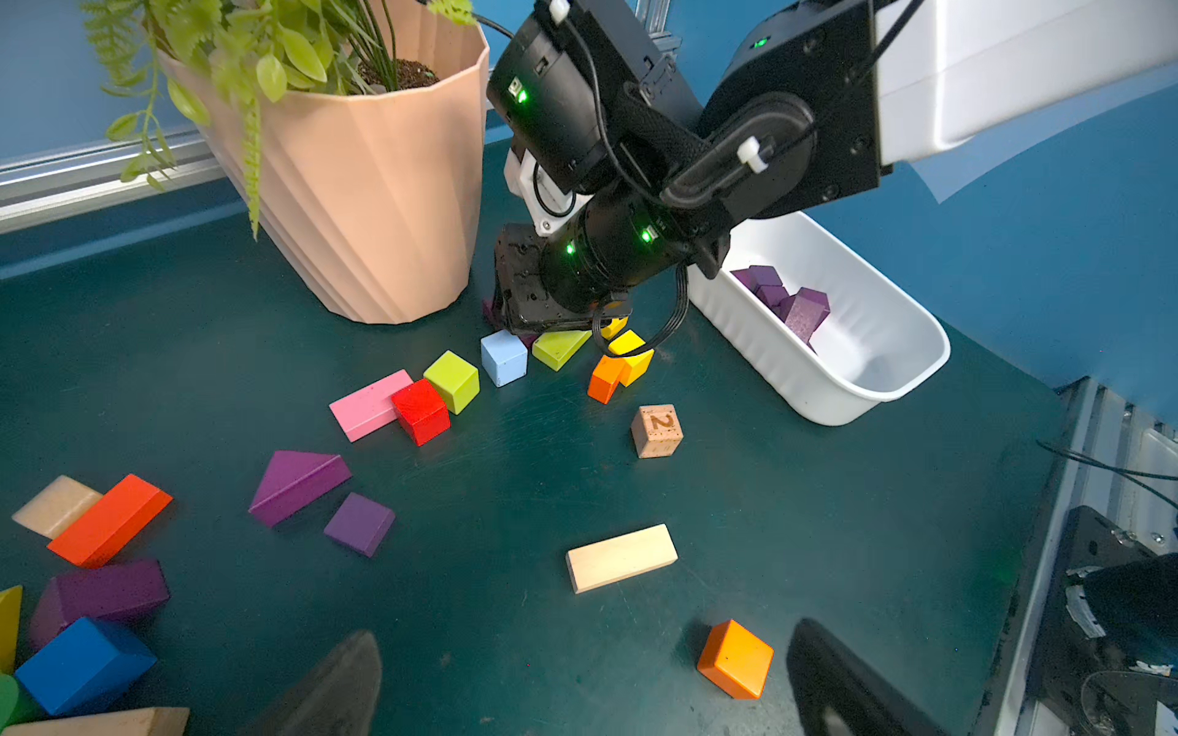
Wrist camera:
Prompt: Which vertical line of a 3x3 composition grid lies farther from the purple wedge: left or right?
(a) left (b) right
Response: (b)

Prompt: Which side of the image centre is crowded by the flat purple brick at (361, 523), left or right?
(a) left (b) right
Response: (a)

